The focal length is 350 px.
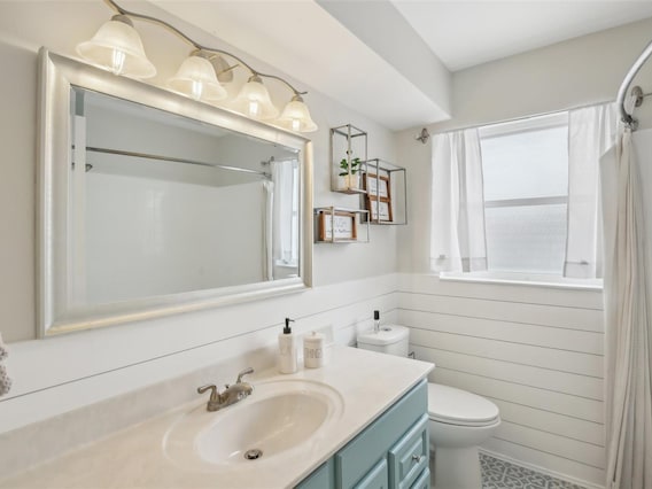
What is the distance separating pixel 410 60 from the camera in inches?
69.1

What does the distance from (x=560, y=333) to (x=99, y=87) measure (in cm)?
234

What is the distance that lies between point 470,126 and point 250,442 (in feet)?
6.87

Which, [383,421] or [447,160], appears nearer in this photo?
[383,421]

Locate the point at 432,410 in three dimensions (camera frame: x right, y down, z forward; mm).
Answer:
(552, 862, 1804)

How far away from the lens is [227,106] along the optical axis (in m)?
1.30

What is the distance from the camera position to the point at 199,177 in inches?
48.6

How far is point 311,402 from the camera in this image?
48.6 inches

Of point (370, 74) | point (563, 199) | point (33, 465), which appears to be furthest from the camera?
point (563, 199)

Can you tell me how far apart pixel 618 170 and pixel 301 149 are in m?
1.51

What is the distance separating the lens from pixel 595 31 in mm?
1837

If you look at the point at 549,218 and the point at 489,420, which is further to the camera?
the point at 549,218

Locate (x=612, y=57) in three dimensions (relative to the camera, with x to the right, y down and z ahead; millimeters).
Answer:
(1490, -969, 1796)

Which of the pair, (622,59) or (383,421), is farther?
(622,59)

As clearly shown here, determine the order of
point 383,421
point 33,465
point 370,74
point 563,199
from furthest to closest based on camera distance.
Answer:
1. point 563,199
2. point 370,74
3. point 383,421
4. point 33,465

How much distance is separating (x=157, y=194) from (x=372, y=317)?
149 centimetres

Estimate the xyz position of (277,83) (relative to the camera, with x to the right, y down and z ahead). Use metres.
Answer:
(-0.21, -0.70, 1.52)

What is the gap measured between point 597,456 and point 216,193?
2323 millimetres

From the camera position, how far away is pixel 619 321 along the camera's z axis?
1645 mm

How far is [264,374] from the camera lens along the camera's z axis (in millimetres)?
1402

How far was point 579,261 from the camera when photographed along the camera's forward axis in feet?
6.01

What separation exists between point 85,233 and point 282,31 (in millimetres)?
965

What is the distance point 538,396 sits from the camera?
198 centimetres
